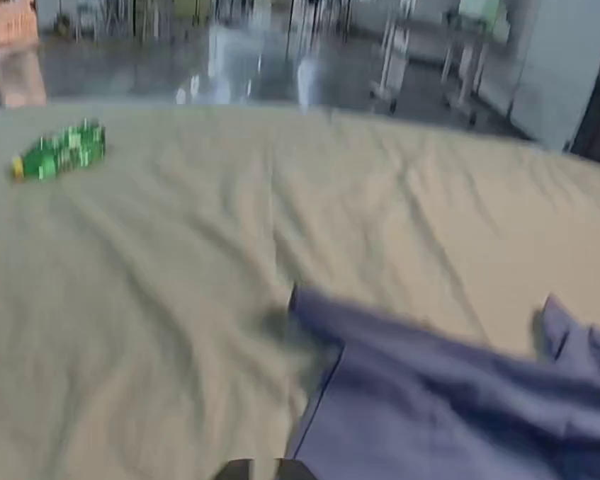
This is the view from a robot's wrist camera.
[INFO] more remote of the point at (149, 66) and the point at (168, 251): the point at (149, 66)
[INFO] the point at (127, 29) depth estimate: 199.9 inches
[INFO] the point at (262, 314) distance from viewpoint: 13.4 inches
[INFO] the point at (534, 109)–the point at (127, 29) distance: 208.0 inches
[INFO] the point at (443, 196) depth value: 23.8 inches
